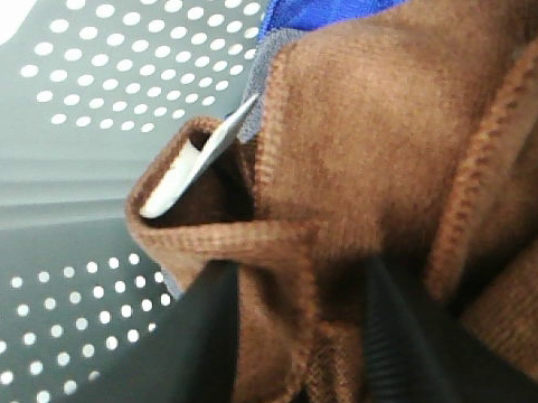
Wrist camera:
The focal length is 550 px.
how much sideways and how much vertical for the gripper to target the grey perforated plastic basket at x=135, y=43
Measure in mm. 58 millimetres left; 38 millimetres up
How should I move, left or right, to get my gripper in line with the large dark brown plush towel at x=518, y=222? right
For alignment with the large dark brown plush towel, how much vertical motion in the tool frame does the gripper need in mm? 22 millimetres up
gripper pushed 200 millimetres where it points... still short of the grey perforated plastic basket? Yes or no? no
